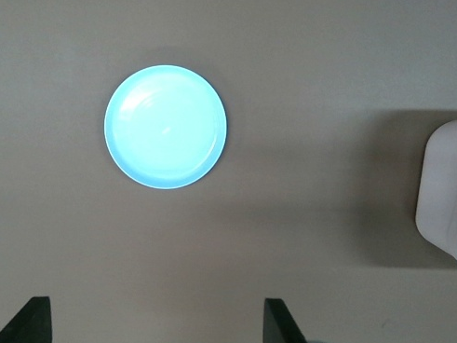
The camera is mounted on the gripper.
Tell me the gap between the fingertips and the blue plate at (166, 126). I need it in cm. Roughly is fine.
42
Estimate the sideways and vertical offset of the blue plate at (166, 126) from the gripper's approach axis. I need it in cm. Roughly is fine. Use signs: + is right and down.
[-1, -11]
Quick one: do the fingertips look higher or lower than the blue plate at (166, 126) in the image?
lower
